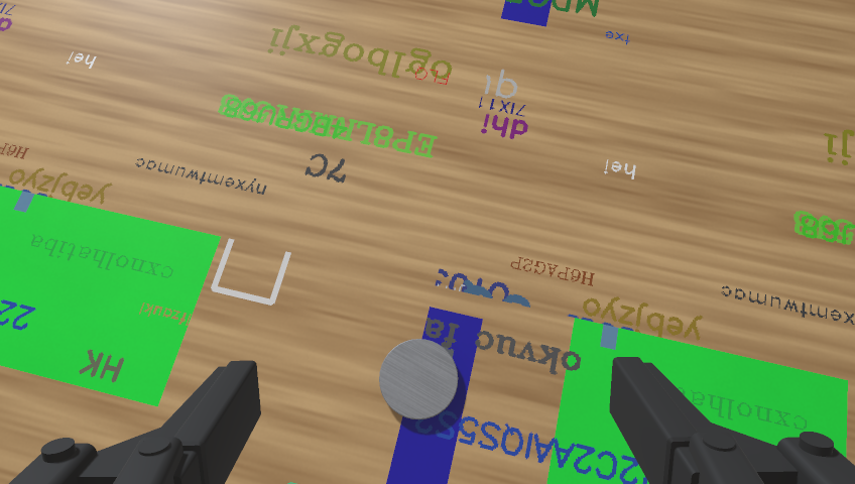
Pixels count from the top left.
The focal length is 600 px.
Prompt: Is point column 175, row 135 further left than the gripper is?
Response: Yes.

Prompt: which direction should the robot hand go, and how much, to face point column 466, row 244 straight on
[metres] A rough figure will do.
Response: Move 0.01 m to the right and 0.02 m up.

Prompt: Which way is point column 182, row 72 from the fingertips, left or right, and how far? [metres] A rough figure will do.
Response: Best guess: 0.08 m to the left.

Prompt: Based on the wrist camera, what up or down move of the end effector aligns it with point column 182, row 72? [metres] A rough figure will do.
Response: Offset is 0.07 m up.

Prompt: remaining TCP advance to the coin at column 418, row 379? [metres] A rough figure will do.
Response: 0.02 m or so.

